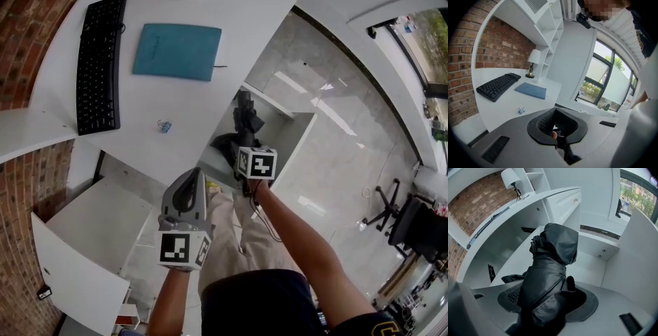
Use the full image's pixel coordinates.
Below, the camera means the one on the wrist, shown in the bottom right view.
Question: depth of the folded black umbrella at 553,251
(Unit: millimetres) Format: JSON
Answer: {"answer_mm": 93}

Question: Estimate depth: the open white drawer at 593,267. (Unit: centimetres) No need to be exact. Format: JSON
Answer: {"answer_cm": 17}

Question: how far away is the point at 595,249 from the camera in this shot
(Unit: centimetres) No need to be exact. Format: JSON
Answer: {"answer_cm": 17}

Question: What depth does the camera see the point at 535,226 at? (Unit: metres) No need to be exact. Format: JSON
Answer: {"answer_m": 0.26}

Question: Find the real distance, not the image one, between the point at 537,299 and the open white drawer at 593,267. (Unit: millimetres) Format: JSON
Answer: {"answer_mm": 193}

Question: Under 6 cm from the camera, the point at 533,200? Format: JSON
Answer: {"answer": false}

